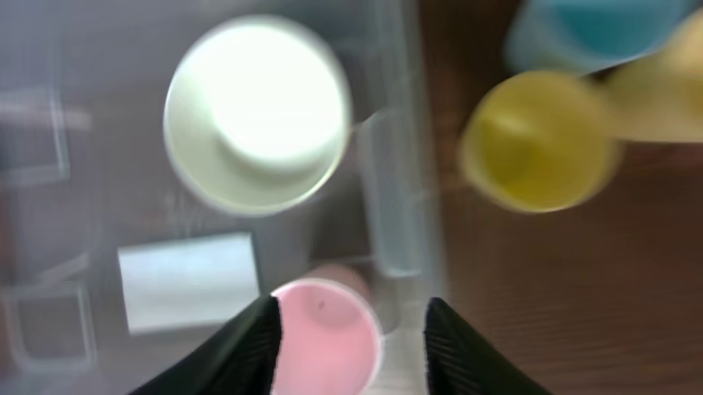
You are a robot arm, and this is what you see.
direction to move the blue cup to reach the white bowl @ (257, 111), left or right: left
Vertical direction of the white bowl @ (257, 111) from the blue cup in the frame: down
